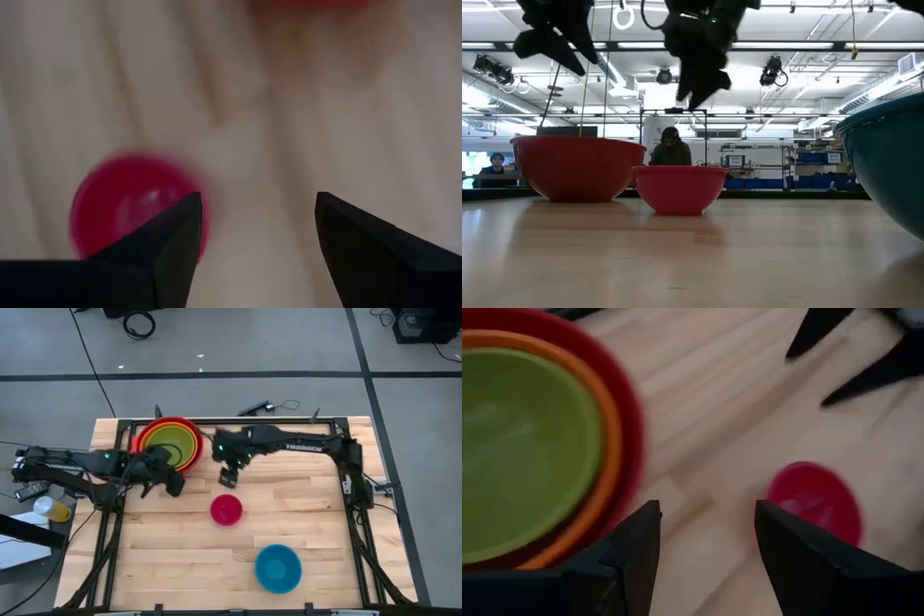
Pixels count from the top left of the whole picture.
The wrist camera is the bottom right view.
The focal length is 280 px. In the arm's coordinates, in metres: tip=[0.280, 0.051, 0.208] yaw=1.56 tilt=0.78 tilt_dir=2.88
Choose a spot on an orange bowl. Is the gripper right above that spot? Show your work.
Orange bowl: at (609, 419)
Going straight down, the gripper lands at: (650, 557)
Error right in the image ≈ -0.053 m
Error up in the image ≈ 0.110 m
Image right, in the arm's axes = (cos(yaw), sin(yaw)) = (cos(1.56), sin(1.56)) = (0.011, 1.000)
Image up, in the arm's axes = (-sin(yaw), cos(yaw)) = (-1.000, 0.011)
Move = error right × image right + error up × image up = -0.053 × (0.011, 1.000) + 0.110 × (-1.000, 0.011) = (-0.111, -0.052) m
Target = tip + move = (0.280, 0.051) + (-0.111, -0.052) = (0.169, -0.001) m
Length of the move = √((-0.111)² + (-0.052)²) = 0.123 m
Lined up (within 0.02 m)? 0.123 ≥ 0.02, so no
